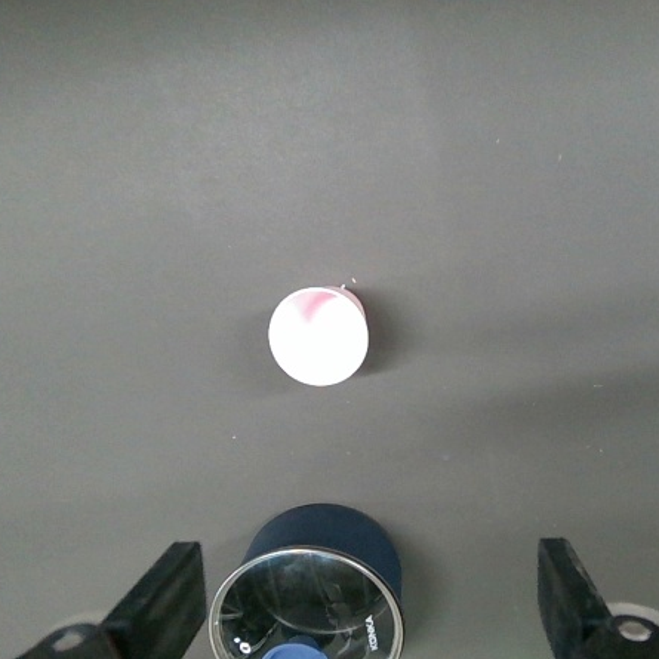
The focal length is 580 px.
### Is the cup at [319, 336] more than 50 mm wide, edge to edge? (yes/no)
Yes

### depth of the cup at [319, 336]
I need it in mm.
448

